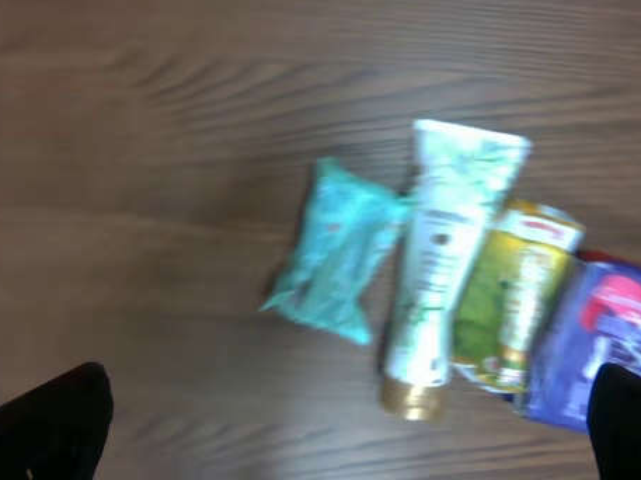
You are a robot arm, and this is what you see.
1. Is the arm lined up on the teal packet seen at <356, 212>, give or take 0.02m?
no
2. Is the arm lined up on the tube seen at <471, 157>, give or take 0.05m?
no
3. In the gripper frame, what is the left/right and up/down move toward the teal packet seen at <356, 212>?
Move the gripper 11mm to the right and 57mm down.
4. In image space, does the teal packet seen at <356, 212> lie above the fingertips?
Yes.
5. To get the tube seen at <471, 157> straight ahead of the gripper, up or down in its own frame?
In the gripper's own frame, the vertical direction toward the tube seen at <471, 157> is down.
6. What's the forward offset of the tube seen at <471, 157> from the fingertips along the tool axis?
Approximately 241mm.
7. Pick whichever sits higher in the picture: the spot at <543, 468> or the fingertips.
In the picture, the fingertips appear higher than the spot at <543, 468>.
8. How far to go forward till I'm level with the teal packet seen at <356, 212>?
Roughly 219mm ahead of the tips.
